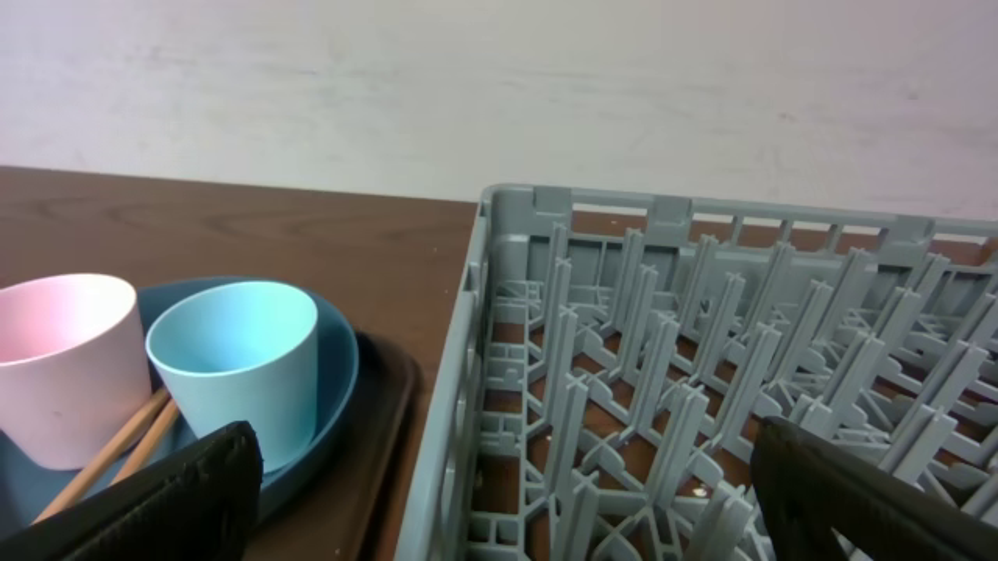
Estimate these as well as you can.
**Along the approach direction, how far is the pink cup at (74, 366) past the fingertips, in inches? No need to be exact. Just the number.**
5

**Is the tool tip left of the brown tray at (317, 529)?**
no

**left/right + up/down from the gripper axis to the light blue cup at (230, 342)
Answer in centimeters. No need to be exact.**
left by 15, down by 8

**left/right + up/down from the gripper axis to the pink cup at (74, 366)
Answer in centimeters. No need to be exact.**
left by 19, down by 6

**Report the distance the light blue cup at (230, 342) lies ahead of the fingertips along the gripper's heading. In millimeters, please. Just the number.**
166

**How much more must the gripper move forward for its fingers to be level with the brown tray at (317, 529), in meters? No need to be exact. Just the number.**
0.10

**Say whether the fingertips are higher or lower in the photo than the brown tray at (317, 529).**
higher

